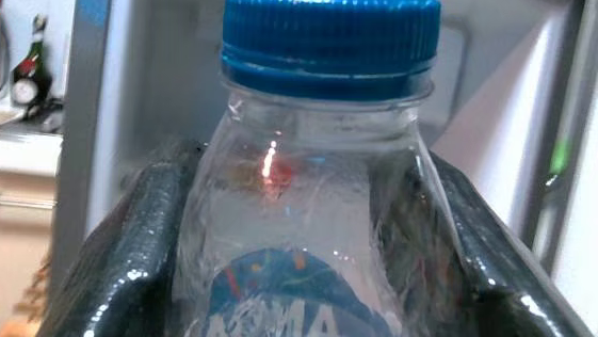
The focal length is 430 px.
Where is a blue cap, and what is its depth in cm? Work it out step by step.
Pixel: (336, 45)
Edge pixels: (223, 39), (436, 48)
Apparent size = sqrt((436 - 223)**2 + (48 - 39)**2) = 213 px
Real size ~ 3.3 cm
Depth = focal length * real size / apparent size = 430 * 3.3 / 213 = 6.7 cm
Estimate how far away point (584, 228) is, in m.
0.31
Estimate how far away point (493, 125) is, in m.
0.37
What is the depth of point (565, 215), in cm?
31.5
